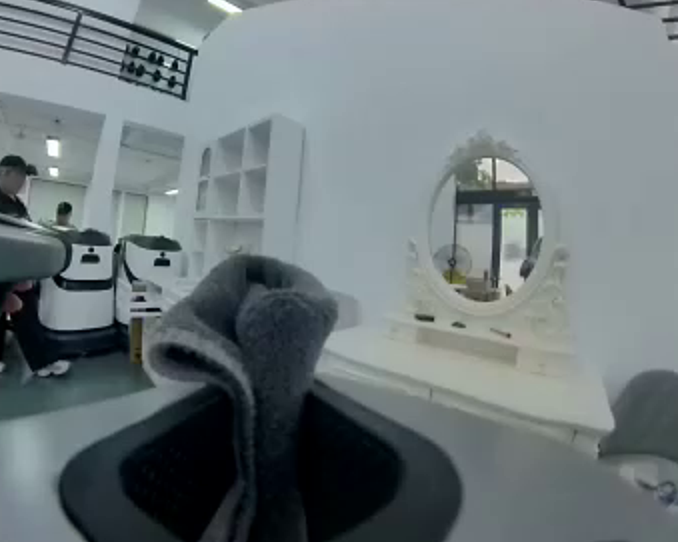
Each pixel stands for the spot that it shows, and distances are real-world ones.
Prompt: Tell me the distance between the spot at column 251, row 193 and the spot at column 141, row 79.
Response: 2.49 meters.

Prompt: camera to the spot at column 397, row 25 distance pls
Response: 1.30 meters.

Prompt: What's the depth to the spot at column 47, row 339?
Response: 1.68 meters.

Prompt: Report the depth value at the spot at column 141, row 79.
Response: 2.52 meters.

Prompt: I want to know how far the spot at column 509, row 233 is from the spot at column 47, row 339.
Response: 3.03 meters.

Prompt: Give the 3D distance separating the spot at column 137, row 361 and the spot at column 99, row 323.
Response: 0.48 meters.

Prompt: farther from camera: the spot at column 99, row 323 or the spot at column 509, row 233?
Response: The spot at column 99, row 323.

Prompt: Check whether the distance from the camera to the spot at column 137, row 361 exceeds 1.4 meters.
Response: Yes.

